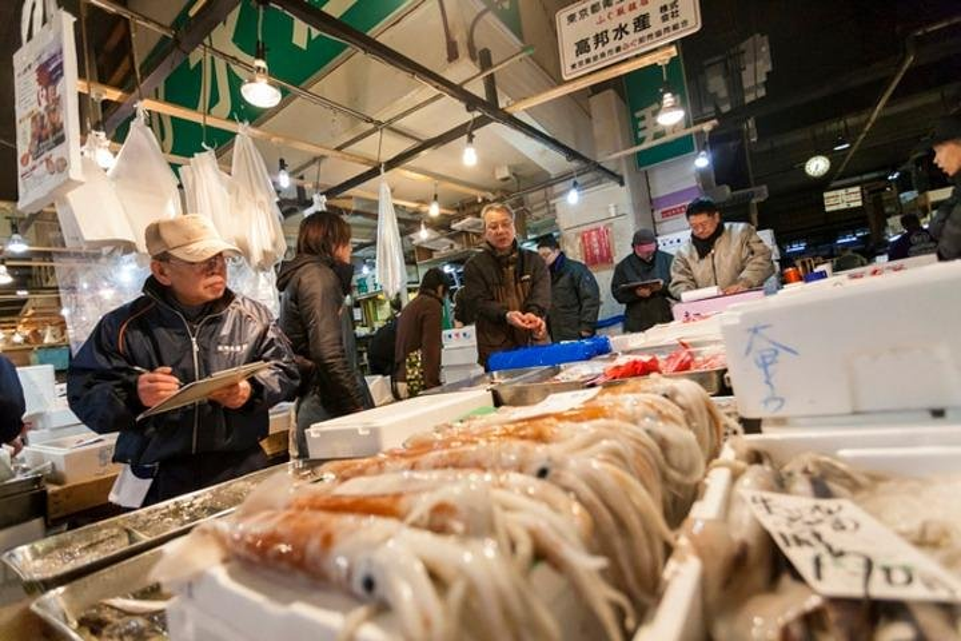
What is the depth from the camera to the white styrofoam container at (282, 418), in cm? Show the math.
Edges: (282, 402), (282, 432)
Actual size parallel to the image plane ≈ 27.7 cm
Apparent size = 432 − 402 = 30 px
Focal length ≈ 460 px
Depth = focal length × actual size ÷ apparent size = 460 × 27.7 ÷ 30 = 424.7 cm
